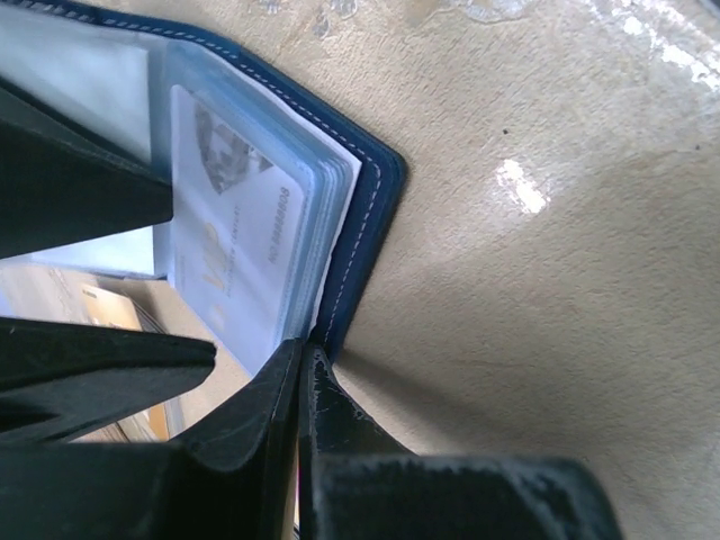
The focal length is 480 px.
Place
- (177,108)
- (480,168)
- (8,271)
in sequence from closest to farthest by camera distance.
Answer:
(480,168) → (177,108) → (8,271)

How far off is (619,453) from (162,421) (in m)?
0.244

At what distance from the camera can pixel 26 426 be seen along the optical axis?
0.100 meters

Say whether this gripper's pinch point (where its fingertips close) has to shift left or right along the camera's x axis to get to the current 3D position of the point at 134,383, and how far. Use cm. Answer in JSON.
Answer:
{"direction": "left", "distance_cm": 3.3}

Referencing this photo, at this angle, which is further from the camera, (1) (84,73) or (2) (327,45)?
(1) (84,73)

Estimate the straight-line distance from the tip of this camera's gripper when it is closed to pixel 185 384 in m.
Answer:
0.041

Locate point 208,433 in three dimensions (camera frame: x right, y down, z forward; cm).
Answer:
(-2.5, 2.7, 7.8)

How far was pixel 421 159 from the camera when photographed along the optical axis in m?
0.103

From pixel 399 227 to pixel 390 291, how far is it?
1.8 centimetres

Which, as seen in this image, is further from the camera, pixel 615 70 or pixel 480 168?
pixel 480 168

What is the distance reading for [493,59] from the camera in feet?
0.283

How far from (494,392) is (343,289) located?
4.4 centimetres

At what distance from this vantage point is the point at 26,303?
1.660 feet

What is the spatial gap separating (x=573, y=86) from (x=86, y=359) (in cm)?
10.2

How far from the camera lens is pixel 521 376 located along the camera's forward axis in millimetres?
105

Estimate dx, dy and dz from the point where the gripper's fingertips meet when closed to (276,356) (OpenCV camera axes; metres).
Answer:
(-0.005, -0.003, -0.021)

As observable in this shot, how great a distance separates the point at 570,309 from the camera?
93 mm

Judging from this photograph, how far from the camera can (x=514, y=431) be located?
0.112 meters

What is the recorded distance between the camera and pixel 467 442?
123mm

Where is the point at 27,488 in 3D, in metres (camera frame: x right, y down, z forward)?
(-0.022, 0.014, 0.030)

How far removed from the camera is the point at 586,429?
9.9cm

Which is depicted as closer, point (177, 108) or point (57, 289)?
point (177, 108)

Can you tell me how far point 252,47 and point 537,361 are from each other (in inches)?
4.09

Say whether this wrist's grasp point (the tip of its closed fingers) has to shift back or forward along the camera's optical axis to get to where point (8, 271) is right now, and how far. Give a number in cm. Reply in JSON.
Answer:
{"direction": "forward", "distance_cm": 37.5}

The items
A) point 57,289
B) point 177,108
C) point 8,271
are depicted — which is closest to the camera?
point 177,108

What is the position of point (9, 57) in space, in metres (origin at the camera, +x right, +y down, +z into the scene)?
(-0.102, -0.062, 0.134)
